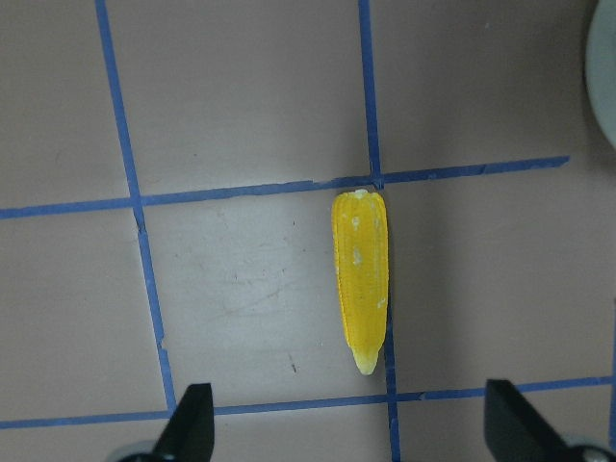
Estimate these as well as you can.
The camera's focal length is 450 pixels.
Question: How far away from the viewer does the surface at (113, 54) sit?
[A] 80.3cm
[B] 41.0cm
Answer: [B] 41.0cm

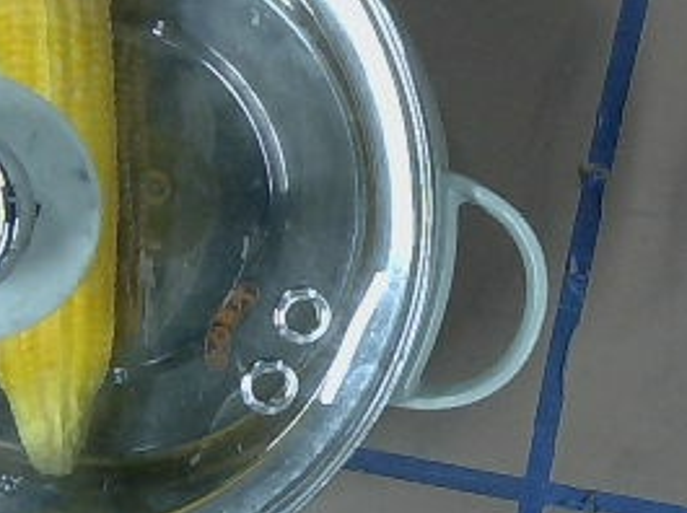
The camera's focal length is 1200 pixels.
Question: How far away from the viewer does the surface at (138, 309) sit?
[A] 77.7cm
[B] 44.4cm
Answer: [B] 44.4cm

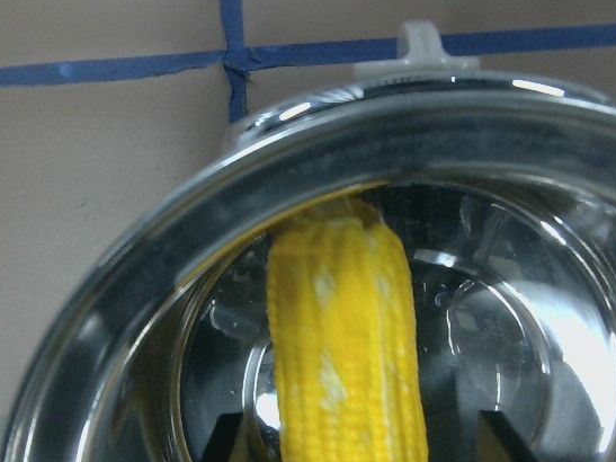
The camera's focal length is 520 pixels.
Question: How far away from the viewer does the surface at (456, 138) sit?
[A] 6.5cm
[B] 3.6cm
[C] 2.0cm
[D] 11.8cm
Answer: [D] 11.8cm

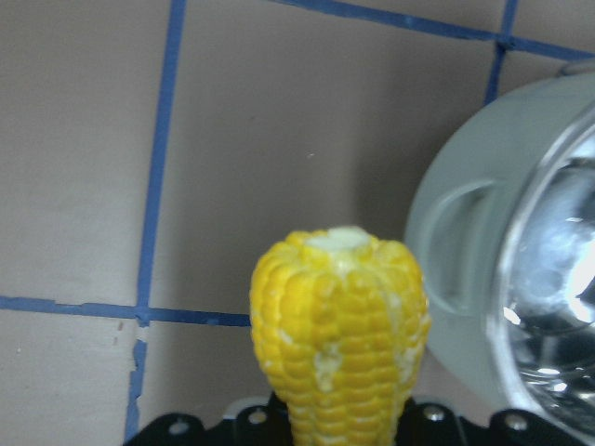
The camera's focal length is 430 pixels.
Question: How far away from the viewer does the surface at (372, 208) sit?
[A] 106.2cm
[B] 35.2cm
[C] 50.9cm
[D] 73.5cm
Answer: [B] 35.2cm

